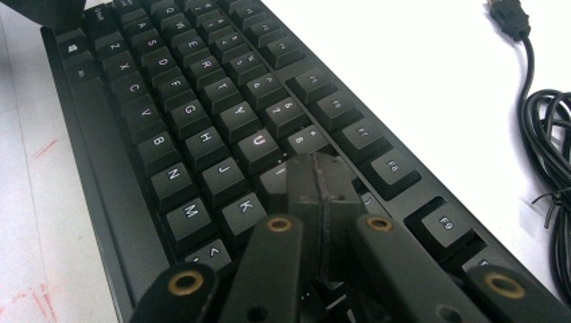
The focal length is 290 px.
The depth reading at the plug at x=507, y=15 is 19.2 centimetres.
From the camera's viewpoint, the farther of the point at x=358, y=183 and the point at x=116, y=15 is the point at x=116, y=15.
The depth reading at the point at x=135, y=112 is 13.8 centimetres.
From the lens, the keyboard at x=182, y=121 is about 13.3 centimetres away.
